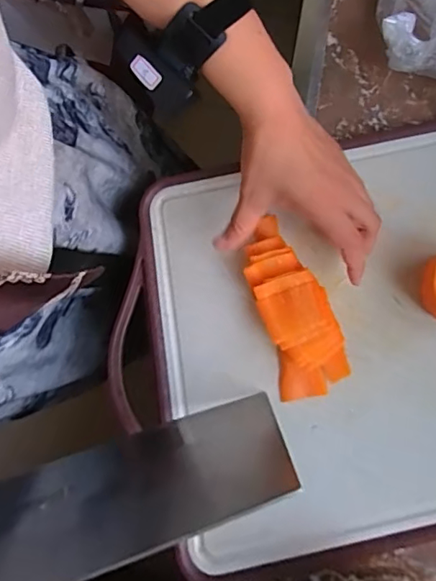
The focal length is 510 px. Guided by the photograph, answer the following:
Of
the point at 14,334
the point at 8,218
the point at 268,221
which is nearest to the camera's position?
the point at 8,218

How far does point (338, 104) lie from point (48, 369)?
0.344 meters

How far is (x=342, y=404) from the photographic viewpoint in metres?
0.432

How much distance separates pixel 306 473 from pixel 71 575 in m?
0.171

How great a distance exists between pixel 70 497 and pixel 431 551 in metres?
0.258

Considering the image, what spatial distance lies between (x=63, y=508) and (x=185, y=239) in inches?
7.74

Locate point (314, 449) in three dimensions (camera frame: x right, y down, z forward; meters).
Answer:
(0.076, 0.108, 0.434)

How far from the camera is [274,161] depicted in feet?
1.153

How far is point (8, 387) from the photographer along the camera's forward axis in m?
0.445

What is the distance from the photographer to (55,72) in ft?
1.345

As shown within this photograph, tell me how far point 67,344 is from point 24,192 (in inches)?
7.66

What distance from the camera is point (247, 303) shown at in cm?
44.9

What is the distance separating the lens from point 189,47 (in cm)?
32.2

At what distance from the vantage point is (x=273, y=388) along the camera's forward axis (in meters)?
0.443

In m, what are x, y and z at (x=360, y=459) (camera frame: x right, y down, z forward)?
(0.110, 0.116, 0.430)

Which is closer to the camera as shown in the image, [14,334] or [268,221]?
[14,334]

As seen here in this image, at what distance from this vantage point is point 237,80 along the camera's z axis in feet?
1.078

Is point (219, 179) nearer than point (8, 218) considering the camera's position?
No

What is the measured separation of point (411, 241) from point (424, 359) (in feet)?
0.300

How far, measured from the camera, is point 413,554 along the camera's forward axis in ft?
1.430

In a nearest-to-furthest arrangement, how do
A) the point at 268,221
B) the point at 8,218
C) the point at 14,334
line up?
the point at 8,218 → the point at 14,334 → the point at 268,221

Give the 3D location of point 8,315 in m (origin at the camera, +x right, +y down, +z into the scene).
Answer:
(-0.121, 0.006, 0.338)
